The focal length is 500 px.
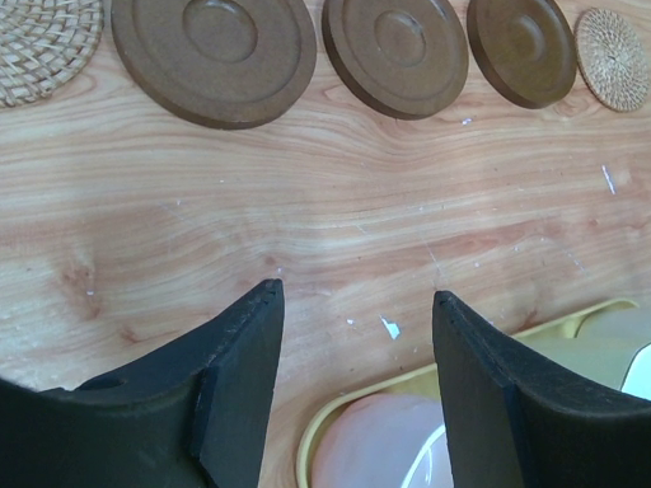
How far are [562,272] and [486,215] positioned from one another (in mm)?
82

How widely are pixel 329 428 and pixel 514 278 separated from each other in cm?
17.2

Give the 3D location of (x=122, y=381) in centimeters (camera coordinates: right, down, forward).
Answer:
(-3.0, 2.1, 7.6)

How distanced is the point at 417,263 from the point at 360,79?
0.392 feet

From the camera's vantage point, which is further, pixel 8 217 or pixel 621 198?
pixel 621 198

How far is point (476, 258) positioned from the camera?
0.332 metres

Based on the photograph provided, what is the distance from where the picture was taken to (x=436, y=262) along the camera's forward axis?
1.041 ft

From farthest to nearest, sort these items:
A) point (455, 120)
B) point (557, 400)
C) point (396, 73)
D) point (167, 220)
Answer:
point (455, 120) → point (396, 73) → point (167, 220) → point (557, 400)

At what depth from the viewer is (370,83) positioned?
11.98 inches

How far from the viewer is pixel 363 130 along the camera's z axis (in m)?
0.309

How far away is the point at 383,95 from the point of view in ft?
1.008

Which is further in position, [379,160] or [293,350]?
[379,160]

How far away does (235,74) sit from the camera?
0.270 meters

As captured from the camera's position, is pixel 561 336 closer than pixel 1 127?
No

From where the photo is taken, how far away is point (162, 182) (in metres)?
0.254

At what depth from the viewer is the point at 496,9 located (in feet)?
1.200

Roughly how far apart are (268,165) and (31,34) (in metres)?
0.126

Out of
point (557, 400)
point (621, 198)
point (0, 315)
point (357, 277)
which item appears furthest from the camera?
point (621, 198)

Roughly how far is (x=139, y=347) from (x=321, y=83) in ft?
0.591

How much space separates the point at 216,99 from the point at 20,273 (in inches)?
4.83

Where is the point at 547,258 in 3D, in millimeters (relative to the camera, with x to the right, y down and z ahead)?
(166, 11, 361)

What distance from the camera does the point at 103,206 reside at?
0.241m

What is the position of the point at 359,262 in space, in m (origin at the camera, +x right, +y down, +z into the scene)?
(0.020, 0.011, 0.294)
